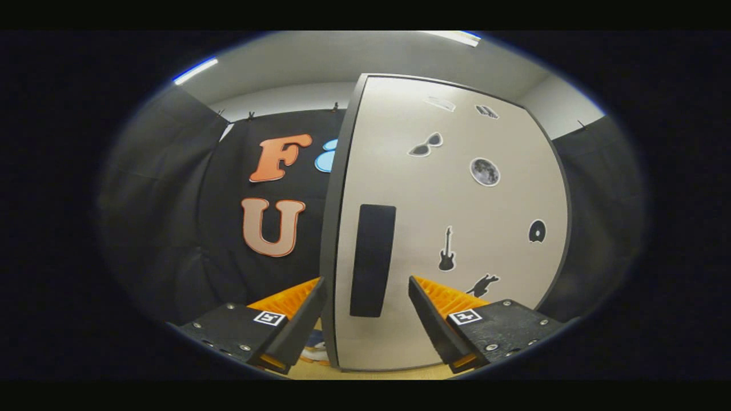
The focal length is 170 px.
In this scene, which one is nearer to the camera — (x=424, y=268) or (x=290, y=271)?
(x=424, y=268)

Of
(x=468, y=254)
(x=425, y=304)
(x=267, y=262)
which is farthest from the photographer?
(x=267, y=262)

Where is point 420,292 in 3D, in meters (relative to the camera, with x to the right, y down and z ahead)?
(0.042, 0.064, 0.116)

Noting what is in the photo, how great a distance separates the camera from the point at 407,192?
0.19 metres

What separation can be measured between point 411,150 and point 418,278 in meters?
0.16

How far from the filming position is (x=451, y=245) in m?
0.18

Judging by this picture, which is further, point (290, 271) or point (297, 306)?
point (290, 271)

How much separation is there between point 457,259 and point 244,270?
919 mm

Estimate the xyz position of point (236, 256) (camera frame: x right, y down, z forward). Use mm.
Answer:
(-658, 213, 663)

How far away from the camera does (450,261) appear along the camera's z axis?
182mm

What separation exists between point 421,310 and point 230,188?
0.92 m

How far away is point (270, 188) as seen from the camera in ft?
2.32

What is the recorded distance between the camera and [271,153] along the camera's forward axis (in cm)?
69.4

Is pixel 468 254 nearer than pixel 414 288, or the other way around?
pixel 414 288

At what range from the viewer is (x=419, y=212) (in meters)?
0.19

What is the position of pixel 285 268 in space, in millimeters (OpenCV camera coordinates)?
(-382, 265, 721)

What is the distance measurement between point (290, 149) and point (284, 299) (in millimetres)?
831

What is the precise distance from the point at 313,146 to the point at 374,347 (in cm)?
90.0

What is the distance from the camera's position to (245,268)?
2.209ft

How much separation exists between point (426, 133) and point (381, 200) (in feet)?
0.40

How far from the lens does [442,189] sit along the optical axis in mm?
187

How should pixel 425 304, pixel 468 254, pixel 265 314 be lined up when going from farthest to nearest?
pixel 468 254
pixel 425 304
pixel 265 314

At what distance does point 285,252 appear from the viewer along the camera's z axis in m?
0.72
